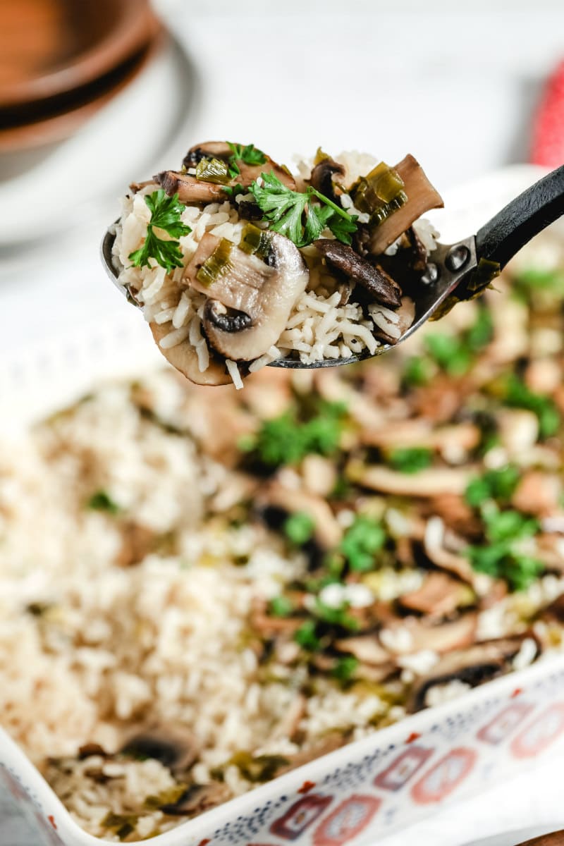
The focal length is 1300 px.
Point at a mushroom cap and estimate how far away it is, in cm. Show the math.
Pixel: (254, 297)
Endpoints: (223, 354), (287, 238)
Span in pixels = √((287 − 223)² + (354 − 238)²) = 132 px
Actual span ≈ 3.4 cm
Depth = focal length × actual span ÷ span in pixels = 1300 × 3.4 ÷ 132 = 33.5 cm
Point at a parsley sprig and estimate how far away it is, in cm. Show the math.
Pixel: (301, 211)
Endpoints: (249, 189), (352, 233)
Span in pixels = √((352 − 249)² + (233 − 189)²) = 112 px
Actual span ≈ 3.0 cm
Depth = focal length × actual span ÷ span in pixels = 1300 × 3.0 ÷ 112 = 34.8 cm
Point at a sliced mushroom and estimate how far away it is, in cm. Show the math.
Pixel: (469, 667)
Endpoints: (412, 694), (535, 639)
Span in pixels = √((535 − 412)² + (694 − 639)²) = 135 px
Actual span ≈ 4.4 cm
Depth = focal length × actual span ÷ span in pixels = 1300 × 4.4 ÷ 135 = 42.4 cm
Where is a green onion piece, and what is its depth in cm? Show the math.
Pixel: (380, 192)
Endpoints: (368, 212), (393, 169)
Span in pixels = √((393 − 368)² + (212 − 169)²) = 50 px
Actual span ≈ 1.3 cm
Depth = focal length × actual span ÷ span in pixels = 1300 × 1.3 ÷ 50 = 33.8 cm
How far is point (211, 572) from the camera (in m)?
0.472
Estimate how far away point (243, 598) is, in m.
0.464
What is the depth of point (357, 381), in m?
0.534
